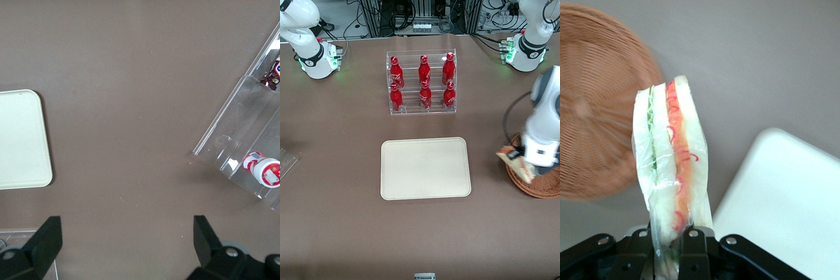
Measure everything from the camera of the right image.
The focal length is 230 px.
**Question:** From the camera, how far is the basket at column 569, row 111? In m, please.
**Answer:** 0.374 metres

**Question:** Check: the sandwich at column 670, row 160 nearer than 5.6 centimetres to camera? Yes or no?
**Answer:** no

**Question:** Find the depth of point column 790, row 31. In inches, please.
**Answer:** 14.6 inches

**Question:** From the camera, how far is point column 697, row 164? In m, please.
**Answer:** 0.139 metres

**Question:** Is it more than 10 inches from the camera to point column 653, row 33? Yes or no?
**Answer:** yes

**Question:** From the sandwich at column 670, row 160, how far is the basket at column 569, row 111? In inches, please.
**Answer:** 12.5 inches

